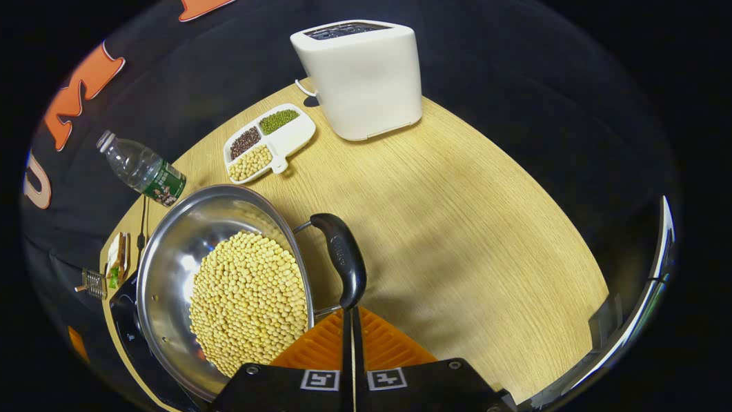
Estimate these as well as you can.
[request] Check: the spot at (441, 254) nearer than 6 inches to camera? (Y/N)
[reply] N
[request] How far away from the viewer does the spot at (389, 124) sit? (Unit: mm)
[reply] Approx. 238 millimeters
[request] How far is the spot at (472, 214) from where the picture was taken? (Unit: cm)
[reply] Approx. 19.6 centimeters
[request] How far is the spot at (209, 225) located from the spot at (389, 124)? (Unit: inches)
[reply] Approx. 9.9 inches
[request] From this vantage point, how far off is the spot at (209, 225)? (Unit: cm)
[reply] Approx. 21.3 centimeters
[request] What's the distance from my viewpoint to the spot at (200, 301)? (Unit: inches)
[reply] Approx. 7.3 inches
